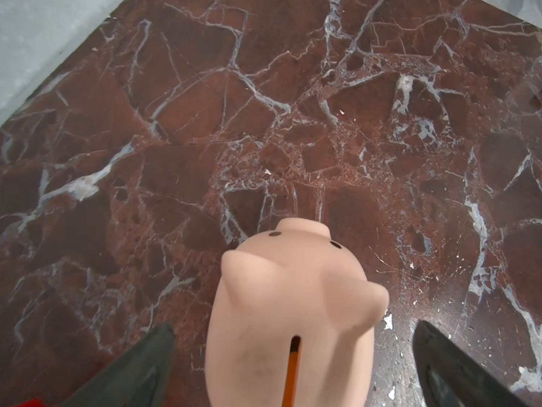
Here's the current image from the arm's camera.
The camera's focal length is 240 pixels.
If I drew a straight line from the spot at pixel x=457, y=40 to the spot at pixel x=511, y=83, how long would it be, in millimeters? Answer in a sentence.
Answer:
A string stretched from the spot at pixel x=457, y=40 to the spot at pixel x=511, y=83 would measure 81 mm.
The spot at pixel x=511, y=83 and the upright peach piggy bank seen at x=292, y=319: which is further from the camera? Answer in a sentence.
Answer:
Checking the spot at pixel x=511, y=83 against the upright peach piggy bank seen at x=292, y=319, the farther from the camera turns out to be the spot at pixel x=511, y=83.
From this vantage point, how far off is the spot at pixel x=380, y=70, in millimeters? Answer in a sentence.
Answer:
Along the camera's viewing axis, the spot at pixel x=380, y=70 is 266 mm out.
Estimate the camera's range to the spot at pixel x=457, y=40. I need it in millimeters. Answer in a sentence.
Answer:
From the viewpoint of this photo, the spot at pixel x=457, y=40 is 277 mm away.
